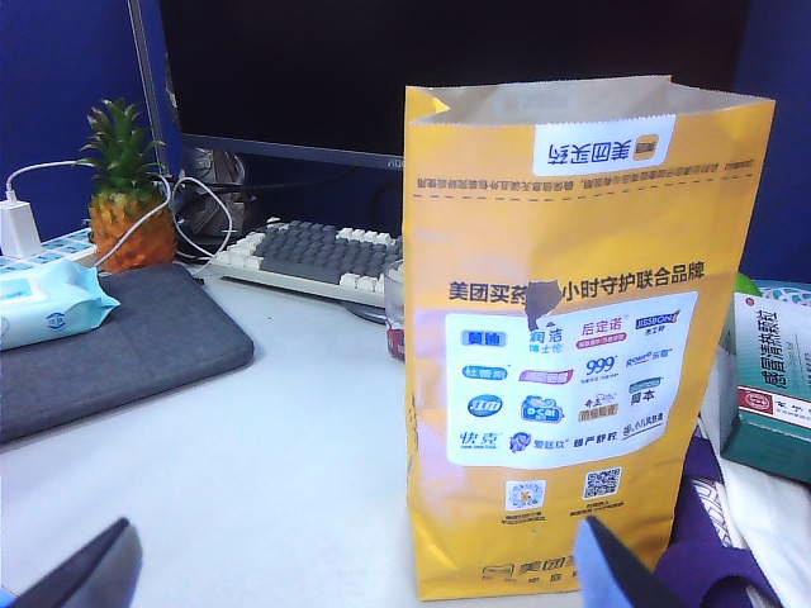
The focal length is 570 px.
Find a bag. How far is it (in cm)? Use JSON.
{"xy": [575, 218], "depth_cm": 22.9}
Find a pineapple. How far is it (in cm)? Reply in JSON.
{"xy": [124, 193], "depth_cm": 73.1}
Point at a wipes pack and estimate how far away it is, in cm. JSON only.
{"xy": [52, 300], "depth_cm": 57.9}
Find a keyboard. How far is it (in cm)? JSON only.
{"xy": [325, 260], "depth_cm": 73.0}
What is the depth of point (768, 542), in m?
0.323
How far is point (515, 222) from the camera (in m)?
0.228
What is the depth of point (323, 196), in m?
0.873
